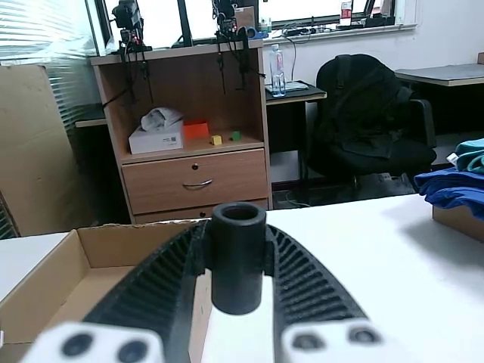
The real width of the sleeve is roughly 0.8 inches.
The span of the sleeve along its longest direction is 1.7 inches.
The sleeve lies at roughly 4.8 inches from the camera.
